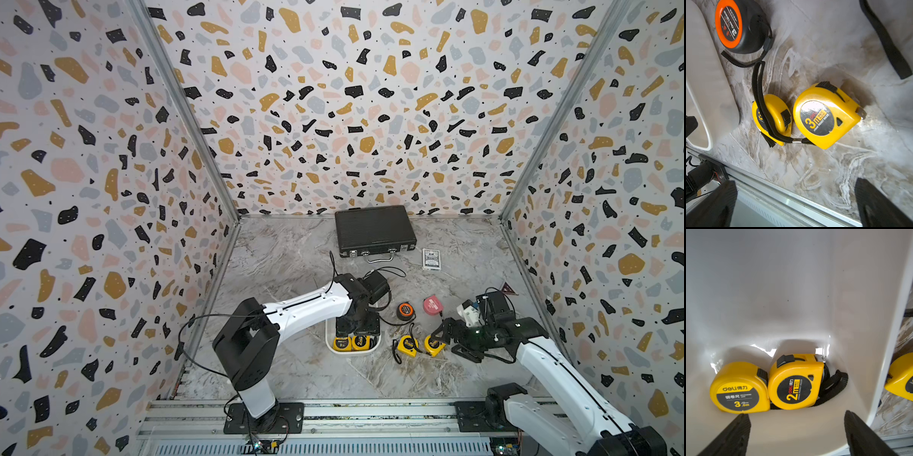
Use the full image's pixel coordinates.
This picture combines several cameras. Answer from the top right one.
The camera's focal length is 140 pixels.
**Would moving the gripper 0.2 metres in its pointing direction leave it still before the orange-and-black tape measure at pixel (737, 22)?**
No.

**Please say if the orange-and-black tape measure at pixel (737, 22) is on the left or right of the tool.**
left

